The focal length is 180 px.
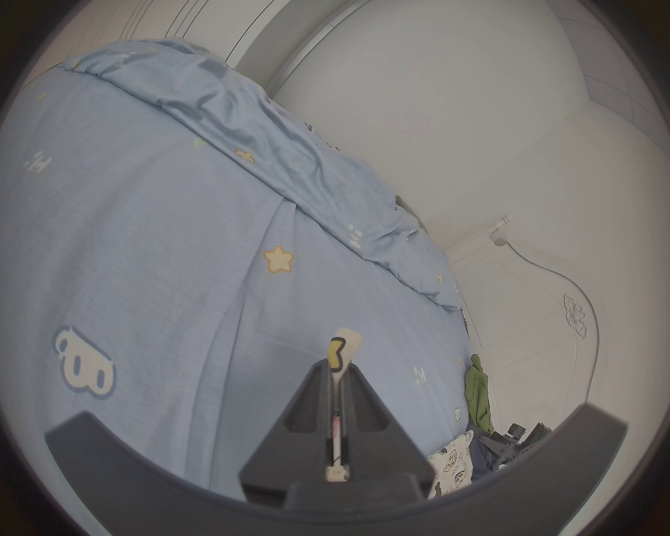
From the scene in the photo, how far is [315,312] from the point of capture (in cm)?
19.5

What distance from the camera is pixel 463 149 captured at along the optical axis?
3.354ft

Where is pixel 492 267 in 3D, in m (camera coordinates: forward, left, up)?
(0.849, -0.915, 0.003)

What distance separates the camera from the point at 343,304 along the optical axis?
0.235 m

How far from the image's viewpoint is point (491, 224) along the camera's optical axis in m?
0.952

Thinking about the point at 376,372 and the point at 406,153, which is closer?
the point at 376,372

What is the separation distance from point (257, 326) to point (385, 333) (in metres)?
0.200

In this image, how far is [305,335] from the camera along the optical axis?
0.562 ft

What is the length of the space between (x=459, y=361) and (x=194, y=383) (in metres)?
0.659

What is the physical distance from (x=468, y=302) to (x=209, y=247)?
1180 mm

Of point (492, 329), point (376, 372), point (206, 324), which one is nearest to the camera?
point (206, 324)

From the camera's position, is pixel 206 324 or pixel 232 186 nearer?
pixel 206 324

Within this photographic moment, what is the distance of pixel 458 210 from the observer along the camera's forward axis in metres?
1.272

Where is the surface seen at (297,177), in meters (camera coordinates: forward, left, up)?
(0.275, 0.062, 0.148)

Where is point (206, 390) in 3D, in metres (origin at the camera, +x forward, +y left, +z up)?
(0.090, 0.085, -0.081)

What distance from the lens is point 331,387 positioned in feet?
0.233

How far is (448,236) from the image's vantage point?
49.68 inches

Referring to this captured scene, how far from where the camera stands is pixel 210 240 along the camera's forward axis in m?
0.148

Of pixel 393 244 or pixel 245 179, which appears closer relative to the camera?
pixel 245 179

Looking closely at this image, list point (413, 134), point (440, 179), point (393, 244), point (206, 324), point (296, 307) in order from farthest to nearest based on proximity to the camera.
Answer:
point (440, 179)
point (413, 134)
point (393, 244)
point (296, 307)
point (206, 324)

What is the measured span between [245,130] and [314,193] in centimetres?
15.6

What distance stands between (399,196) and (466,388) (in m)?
1.343

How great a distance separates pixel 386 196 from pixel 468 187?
131.8 cm
